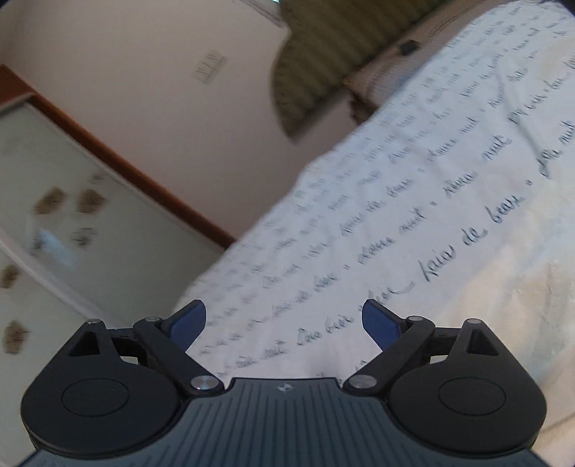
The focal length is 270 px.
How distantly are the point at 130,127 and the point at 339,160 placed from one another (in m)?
1.377

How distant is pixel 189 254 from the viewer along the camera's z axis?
1.456m

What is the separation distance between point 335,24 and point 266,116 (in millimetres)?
594

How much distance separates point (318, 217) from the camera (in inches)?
18.68

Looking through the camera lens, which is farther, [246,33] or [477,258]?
[246,33]

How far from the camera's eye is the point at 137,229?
1.281 m

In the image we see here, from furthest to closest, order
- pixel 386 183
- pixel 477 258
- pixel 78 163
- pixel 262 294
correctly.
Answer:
pixel 78 163
pixel 262 294
pixel 386 183
pixel 477 258

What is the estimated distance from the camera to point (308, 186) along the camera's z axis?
1.908 ft

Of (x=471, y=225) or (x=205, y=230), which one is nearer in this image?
(x=471, y=225)

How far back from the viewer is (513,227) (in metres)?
0.176

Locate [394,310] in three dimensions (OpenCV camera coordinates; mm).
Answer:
(106, 66, 247)

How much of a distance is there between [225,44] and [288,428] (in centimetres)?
145.4

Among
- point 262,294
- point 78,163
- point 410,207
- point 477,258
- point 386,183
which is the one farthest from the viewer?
point 78,163

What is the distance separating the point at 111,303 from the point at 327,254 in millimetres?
993

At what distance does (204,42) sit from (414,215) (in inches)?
52.99

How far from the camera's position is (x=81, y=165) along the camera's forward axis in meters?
1.194

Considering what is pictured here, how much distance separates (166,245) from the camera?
4.494ft

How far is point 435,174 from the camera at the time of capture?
293mm

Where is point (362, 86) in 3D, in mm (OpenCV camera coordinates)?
(292, -609, 888)

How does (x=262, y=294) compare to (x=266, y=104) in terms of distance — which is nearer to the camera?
(x=262, y=294)

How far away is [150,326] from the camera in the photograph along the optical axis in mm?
84

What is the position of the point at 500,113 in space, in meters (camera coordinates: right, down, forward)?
(0.270, -0.165, 0.232)

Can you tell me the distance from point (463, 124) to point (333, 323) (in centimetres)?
31.6
